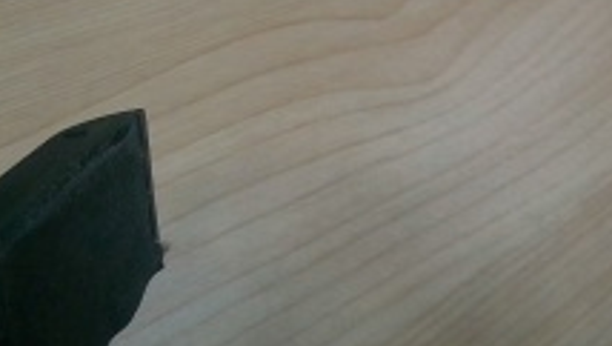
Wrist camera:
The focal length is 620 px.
* **measured depth of the surface at (544,104):** 15 cm
* **distance camera to the surface at (273,175):** 15 cm
* **the surface at (92,75) z-depth:** 16 cm
